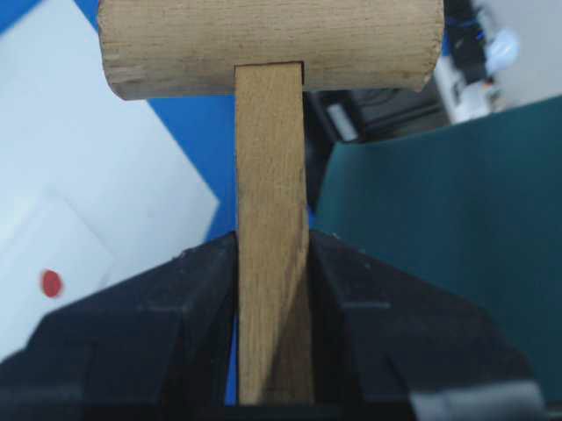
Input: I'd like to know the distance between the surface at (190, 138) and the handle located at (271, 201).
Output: Just about 15.2 in.
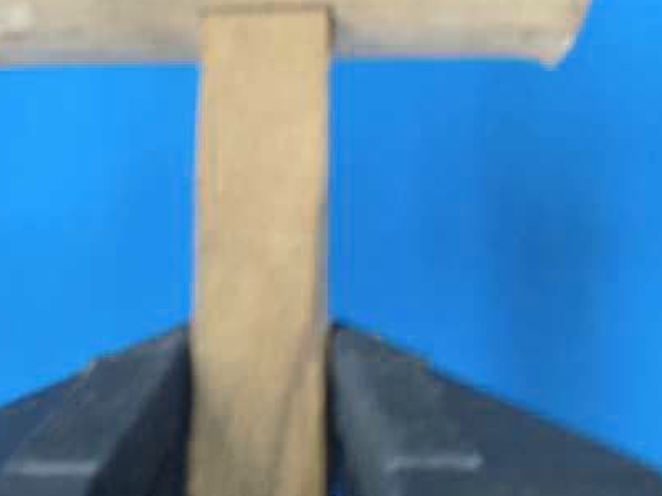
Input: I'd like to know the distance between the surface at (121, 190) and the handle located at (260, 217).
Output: Just about 5.4 in.
